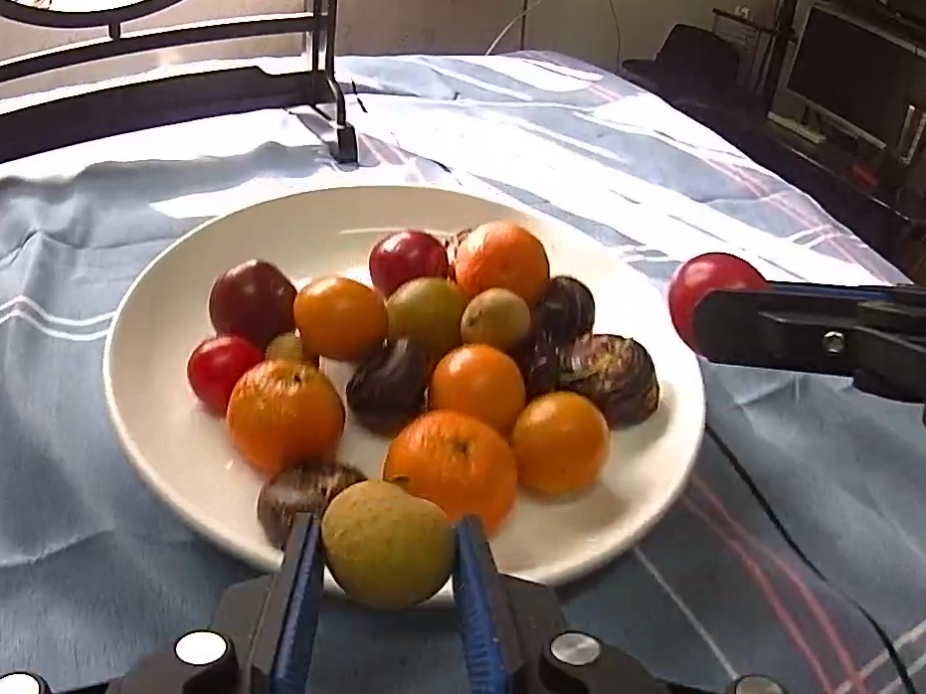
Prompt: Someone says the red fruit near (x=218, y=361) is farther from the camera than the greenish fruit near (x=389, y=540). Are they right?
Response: Yes.

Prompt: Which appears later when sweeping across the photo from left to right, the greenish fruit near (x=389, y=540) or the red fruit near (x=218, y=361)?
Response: The greenish fruit.

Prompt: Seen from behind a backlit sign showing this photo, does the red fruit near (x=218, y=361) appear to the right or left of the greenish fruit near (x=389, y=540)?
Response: Right.

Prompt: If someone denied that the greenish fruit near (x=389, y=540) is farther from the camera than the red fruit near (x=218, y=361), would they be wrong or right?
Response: Right.

